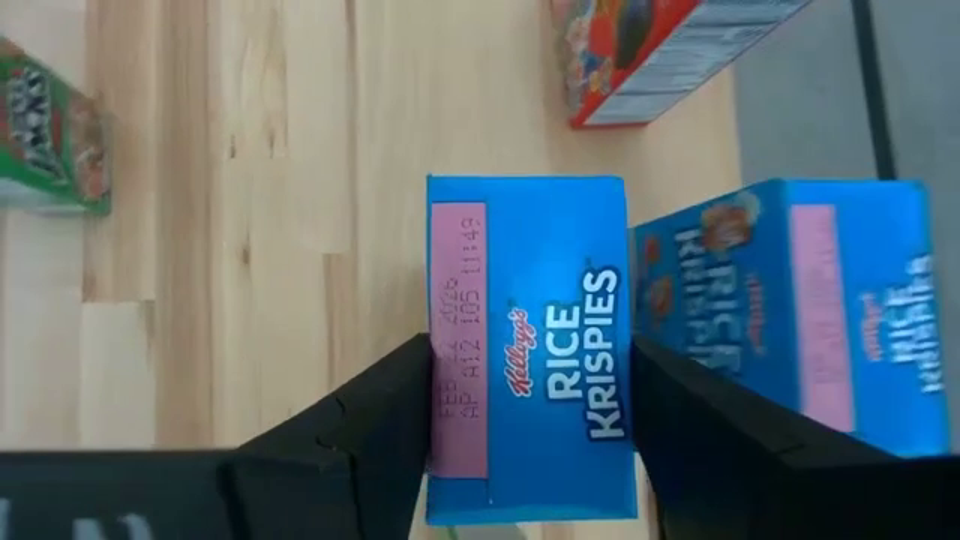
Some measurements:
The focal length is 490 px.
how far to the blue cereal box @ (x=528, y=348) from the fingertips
about 14 millimetres
